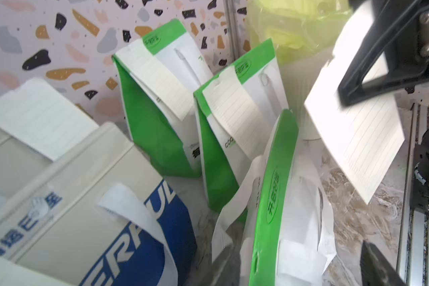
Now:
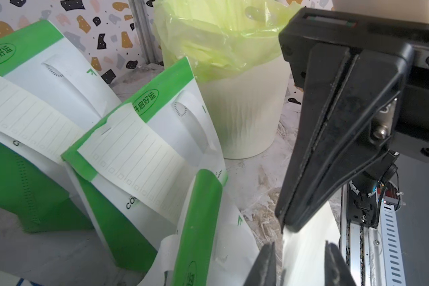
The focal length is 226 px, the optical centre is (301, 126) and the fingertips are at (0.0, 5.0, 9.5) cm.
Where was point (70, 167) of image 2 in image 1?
[196, 104]
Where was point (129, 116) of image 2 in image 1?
[232, 76]
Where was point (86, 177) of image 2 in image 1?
[205, 113]
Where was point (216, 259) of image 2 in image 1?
[293, 176]
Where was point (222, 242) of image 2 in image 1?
[298, 166]
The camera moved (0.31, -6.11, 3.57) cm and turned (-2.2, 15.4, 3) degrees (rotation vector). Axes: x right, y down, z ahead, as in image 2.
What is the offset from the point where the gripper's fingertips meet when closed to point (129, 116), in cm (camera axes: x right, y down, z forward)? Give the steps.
In image 1: (232, 76)
Lens distortion: small, but non-square pixels can throw off triangulation
Estimated depth ≈ 24.7 cm
Right of the camera = (x - centre x) · depth / focal length = (129 - 301) · 24.7 / 226 = -18.8 cm
Down from the camera = (y - centre y) · depth / focal length = (116 - 126) · 24.7 / 226 = -1.1 cm
Offset = (right, down, depth) - fingertips = (-18.8, -1.1, 24.7) - (0.0, 5.0, 9.5) = (-18.8, -6.1, 15.2) cm
Between the fingers? no
